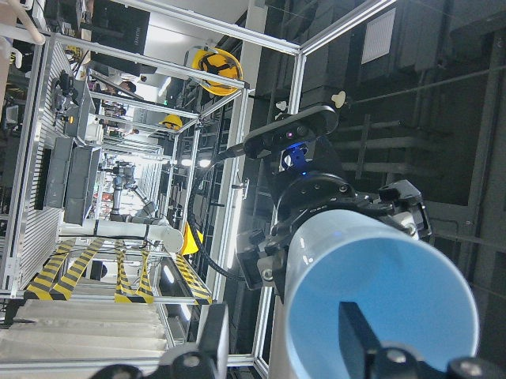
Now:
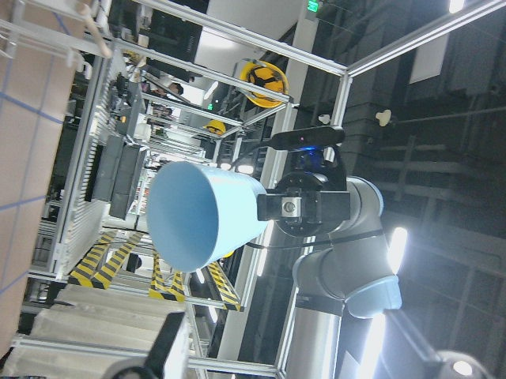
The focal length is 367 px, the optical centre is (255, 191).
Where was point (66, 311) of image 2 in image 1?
[27, 329]
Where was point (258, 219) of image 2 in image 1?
moved
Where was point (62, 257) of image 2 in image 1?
[15, 271]
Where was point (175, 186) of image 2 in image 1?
moved
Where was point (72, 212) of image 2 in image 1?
[22, 223]
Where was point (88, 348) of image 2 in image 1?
[55, 365]
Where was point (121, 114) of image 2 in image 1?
[68, 115]
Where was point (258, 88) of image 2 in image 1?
[212, 76]
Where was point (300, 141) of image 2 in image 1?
moved
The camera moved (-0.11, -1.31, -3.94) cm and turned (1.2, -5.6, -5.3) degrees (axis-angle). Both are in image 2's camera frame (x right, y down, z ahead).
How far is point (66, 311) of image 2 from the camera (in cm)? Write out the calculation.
Match in image 1: (27, 329)
Lens distortion: small
Corrected for the turn = (27, 329) rotated by (-1.2, 5.6, 5.3) degrees = (61, 311)
Parallax in x = 61 − 66 = -5 px, too small to triangulate
Estimated depth ≈ 269.6 cm
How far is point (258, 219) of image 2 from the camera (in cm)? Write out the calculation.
Match in image 1: it moved, so can't triangulate
Estimated depth ≈ 32.0 cm
